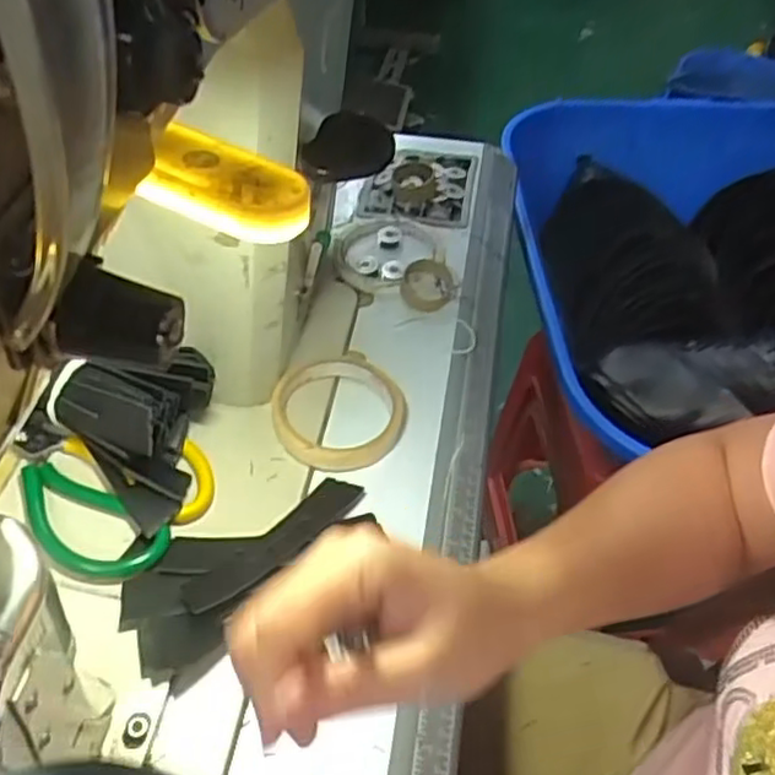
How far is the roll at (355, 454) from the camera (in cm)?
55.0
